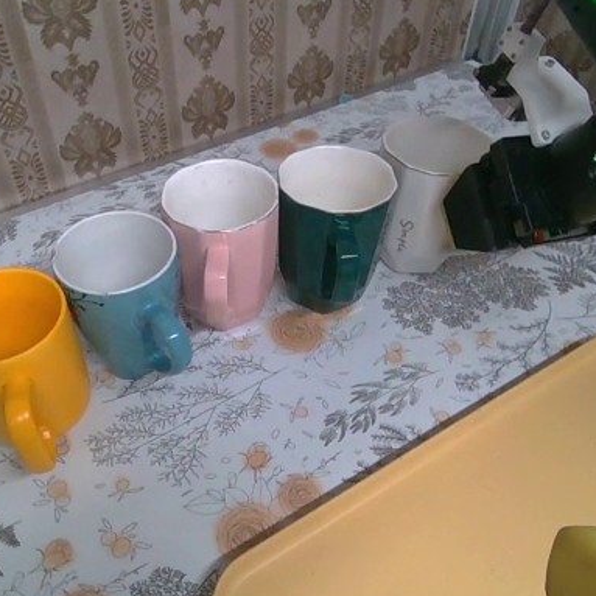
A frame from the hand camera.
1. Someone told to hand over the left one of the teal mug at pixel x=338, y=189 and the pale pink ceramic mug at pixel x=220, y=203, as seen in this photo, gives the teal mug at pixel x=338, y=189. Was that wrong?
Yes
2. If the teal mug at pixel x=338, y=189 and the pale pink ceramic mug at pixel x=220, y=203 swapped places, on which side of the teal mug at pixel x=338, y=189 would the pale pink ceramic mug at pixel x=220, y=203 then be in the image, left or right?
Right
